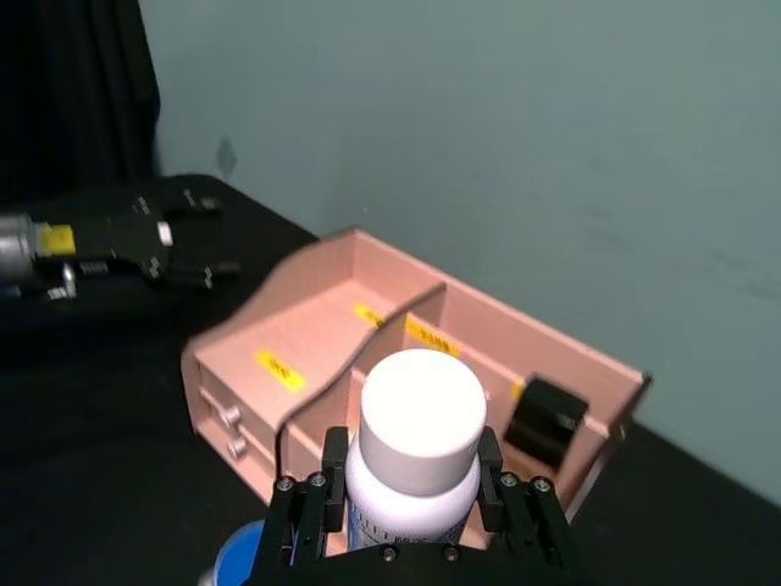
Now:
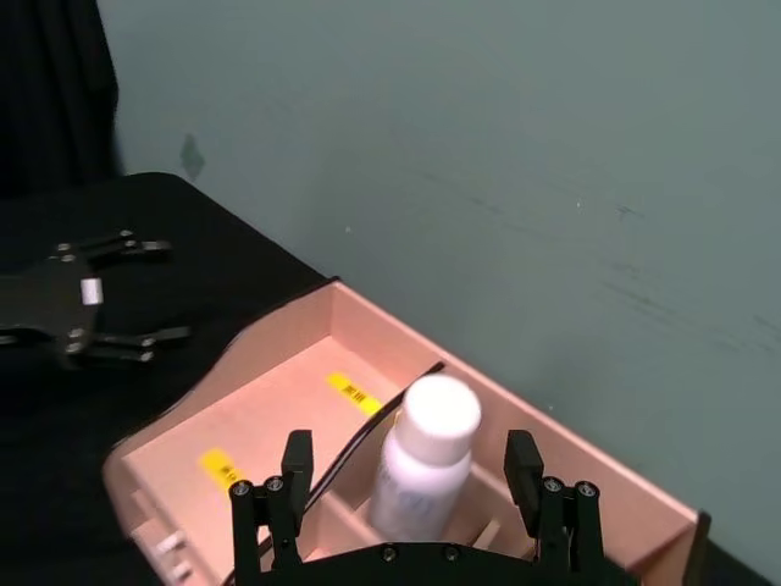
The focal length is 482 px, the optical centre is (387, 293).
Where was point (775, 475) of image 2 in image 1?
[727, 382]
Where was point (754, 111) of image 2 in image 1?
[681, 75]
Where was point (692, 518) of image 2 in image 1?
[638, 379]
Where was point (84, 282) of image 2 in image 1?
[160, 224]
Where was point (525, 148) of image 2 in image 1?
[510, 121]
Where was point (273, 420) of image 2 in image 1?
[309, 333]
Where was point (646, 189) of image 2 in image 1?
[607, 146]
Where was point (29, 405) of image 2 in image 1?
[106, 342]
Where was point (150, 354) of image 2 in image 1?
[210, 282]
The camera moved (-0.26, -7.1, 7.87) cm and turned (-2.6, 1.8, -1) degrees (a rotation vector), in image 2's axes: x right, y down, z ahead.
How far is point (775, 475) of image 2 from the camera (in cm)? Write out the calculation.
In image 1: (727, 382)
Lens distortion: small
Corrected for the turn = (727, 382) rotated by (2.6, -1.8, 1) degrees = (701, 364)
Shift in y = 364 - 475 = -111 px
Pixels from centre = 364 - 293 = 71 px
Depth = (focal length * move down - pixels from centre * move ahead) / shift = (482 * (-7.1) - 71 * 7.87) / (-111) = (-3422.2 - 558.77) / (-111) = -3980.97 / (-111) = 35.9 cm
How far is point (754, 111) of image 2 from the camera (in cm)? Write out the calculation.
In image 1: (681, 75)
Lens distortion: small
Corrected for the turn = (681, 75) rotated by (2.6, -1.8, 1) degrees = (671, 58)
Shift in x = 671 - 754 = -83 px
Pixels from centre = 671 - 387 = 284 px
Depth = (focal length * move right - pixels from centre * move ahead) / shift = (482 * (-0.26) - 284 * 7.87) / (-83) = (-125.32 - 2235.08) / (-83) = -2360.4 / (-83) = 28.4 cm
